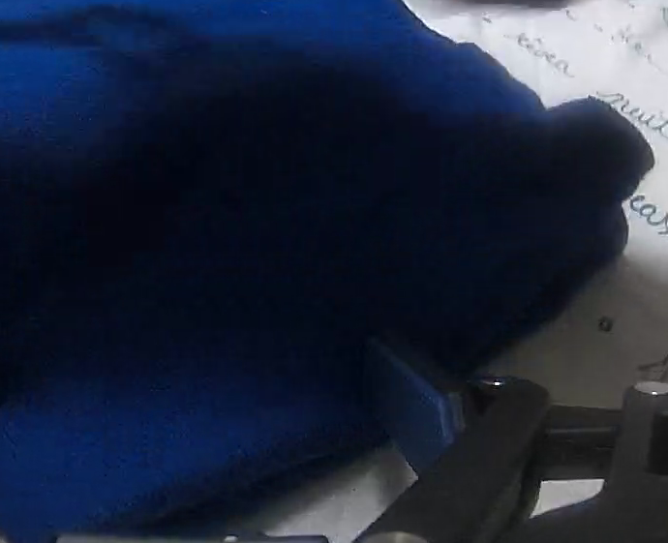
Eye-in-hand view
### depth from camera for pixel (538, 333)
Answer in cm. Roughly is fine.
20 cm

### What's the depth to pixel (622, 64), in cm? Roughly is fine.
35 cm

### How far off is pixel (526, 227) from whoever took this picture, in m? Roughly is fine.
0.19 m

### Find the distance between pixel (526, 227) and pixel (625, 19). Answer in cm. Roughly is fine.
29 cm

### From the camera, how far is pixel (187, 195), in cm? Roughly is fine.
18 cm

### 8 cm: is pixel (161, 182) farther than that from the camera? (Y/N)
Y

